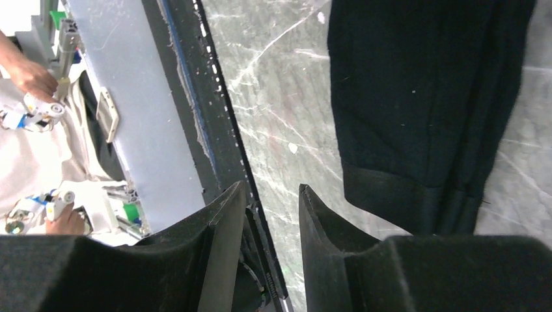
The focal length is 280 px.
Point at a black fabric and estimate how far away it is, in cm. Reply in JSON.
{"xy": [426, 55], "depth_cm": 13.1}
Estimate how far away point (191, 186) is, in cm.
43.0
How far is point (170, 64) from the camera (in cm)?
35.7
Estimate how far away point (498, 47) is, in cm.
11.1
